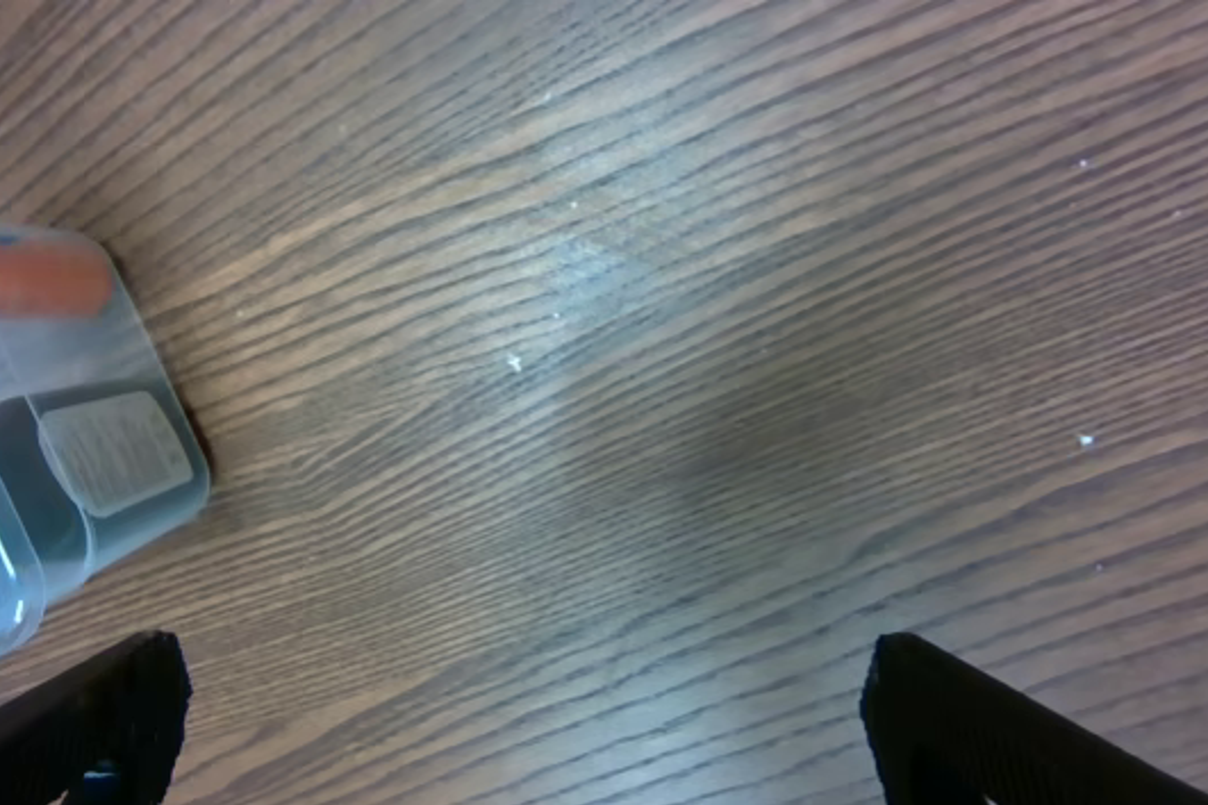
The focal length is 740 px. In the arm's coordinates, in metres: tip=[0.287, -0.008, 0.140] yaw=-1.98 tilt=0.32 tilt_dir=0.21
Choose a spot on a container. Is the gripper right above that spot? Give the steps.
Container: pixel (28, 376)
Going straight down, the gripper lands at: (603, 435)
Error right in the picture ≈ -0.159 m
Error up in the picture ≈ 0.023 m
Picture right, in the arm's axes = (cos(yaw), sin(yaw)) = (cos(-1.98), sin(-1.98)) = (-0.398, -0.917)
Picture up, in the arm's axes = (-sin(yaw), cos(yaw)) = (0.917, -0.398)
Move = error right × picture right + error up × picture up = -0.159 × (-0.398, -0.917) + 0.023 × (0.917, -0.398) = (0.084, 0.137) m
Goal = tip + move = (0.287, -0.008) + (0.084, 0.137) = (0.371, 0.129) m
Length of the move = √(0.084² + 0.137²) = 0.161 m
Lined up (within 0.02 m)? 0.161 ≥ 0.02, so no
